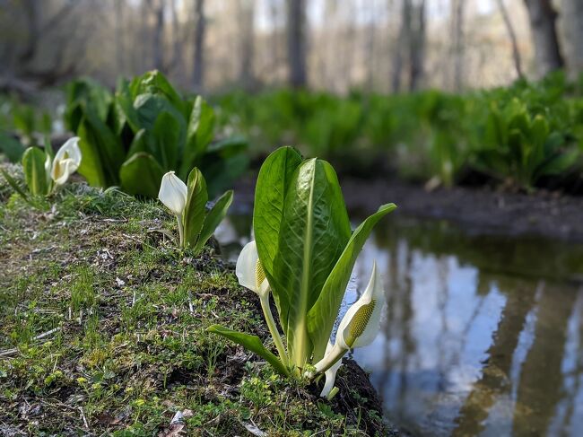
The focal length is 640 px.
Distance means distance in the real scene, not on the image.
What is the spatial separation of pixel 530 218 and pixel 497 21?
107 ft

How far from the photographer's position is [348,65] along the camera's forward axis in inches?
1489

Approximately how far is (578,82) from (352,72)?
1762 inches

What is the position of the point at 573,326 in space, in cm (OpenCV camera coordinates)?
(144, 55, 327)

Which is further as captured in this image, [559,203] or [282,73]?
[282,73]

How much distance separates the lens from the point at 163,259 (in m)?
1.99

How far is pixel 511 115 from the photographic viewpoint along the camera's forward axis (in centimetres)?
522

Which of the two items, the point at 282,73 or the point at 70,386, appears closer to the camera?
the point at 70,386

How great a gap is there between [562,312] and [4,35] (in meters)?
11.9

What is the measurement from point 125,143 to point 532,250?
313cm

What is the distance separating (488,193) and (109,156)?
4.29 metres

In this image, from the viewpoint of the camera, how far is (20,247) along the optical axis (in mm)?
2094

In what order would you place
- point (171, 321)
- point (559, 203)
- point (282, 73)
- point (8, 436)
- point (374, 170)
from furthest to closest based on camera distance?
point (282, 73)
point (374, 170)
point (559, 203)
point (171, 321)
point (8, 436)

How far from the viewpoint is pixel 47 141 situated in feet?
8.55

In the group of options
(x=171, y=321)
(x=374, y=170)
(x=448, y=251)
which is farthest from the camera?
(x=374, y=170)

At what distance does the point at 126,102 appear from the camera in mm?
2729

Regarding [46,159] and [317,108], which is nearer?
[46,159]

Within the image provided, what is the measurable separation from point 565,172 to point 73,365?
5.27 m

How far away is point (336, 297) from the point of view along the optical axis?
154 centimetres

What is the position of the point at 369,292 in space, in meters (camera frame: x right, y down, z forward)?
(0.17, 0.16, 1.38)

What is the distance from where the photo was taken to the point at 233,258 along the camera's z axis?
10.1 feet

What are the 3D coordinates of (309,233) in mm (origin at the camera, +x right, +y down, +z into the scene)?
(44, 36, 1521)

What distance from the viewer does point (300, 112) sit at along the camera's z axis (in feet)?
26.5
